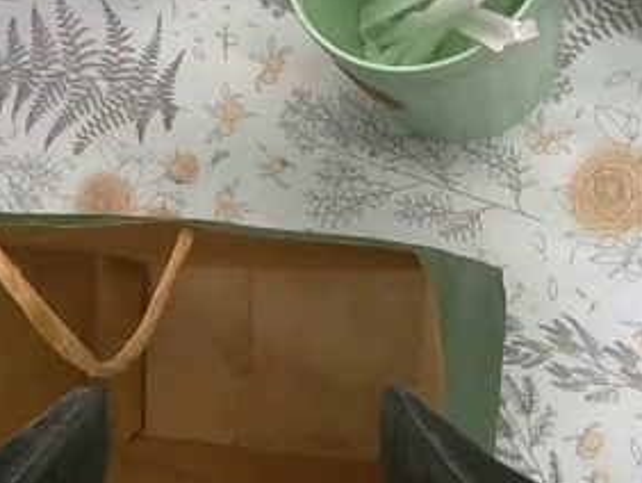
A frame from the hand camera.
<question>Out of the spot at x=408, y=80 and the spot at x=313, y=292, which is closer in? Return JSON.</question>
<answer>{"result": "spot at x=408, y=80"}</answer>
<question>The spot at x=7, y=429 is how far from the camera, in mm? Return JSON.</question>
<answer>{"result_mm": 384}</answer>
<question>What distance separates the spot at x=322, y=101 from the camera, in mm? Return JSON.</question>
<answer>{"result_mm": 511}</answer>
<question>What distance separates the spot at x=335, y=156 from the camera, in mm? Return JSON.</question>
<answer>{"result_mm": 507}</answer>
